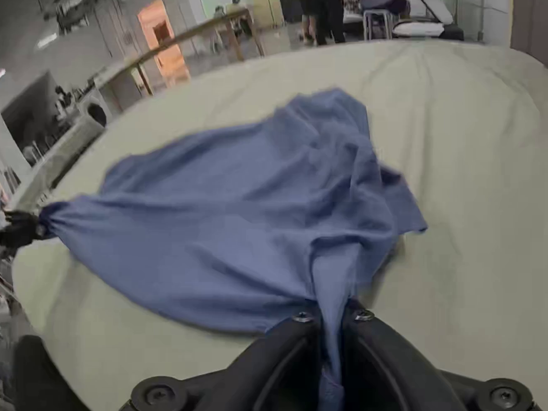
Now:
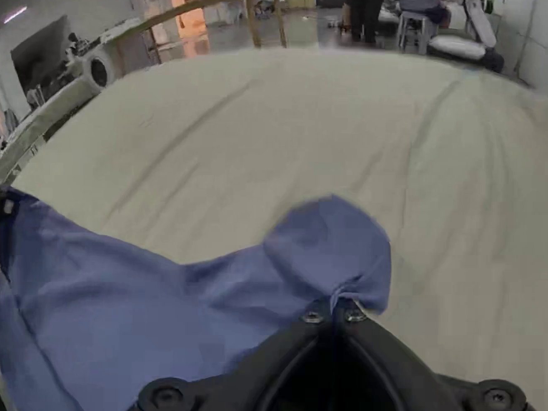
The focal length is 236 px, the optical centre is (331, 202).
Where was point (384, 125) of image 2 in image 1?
[349, 78]
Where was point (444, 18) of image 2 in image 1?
[404, 8]
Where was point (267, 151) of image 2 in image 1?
[281, 102]
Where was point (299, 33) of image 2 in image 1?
[274, 48]
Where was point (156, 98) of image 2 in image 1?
[182, 104]
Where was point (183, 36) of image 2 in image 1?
[165, 73]
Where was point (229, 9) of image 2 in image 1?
[204, 40]
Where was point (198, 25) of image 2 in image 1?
[177, 60]
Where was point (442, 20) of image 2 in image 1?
[403, 9]
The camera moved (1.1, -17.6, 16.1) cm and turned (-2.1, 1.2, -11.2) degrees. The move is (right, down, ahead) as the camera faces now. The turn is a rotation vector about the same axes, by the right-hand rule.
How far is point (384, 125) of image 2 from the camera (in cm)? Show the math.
Same point in image 1: (349, 78)
Lens distortion: too large to triangulate
Estimated depth ≈ 32.0 cm
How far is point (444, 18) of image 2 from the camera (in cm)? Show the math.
Same point in image 1: (404, 8)
Lens distortion: too large to triangulate
Estimated depth ≈ 194.1 cm
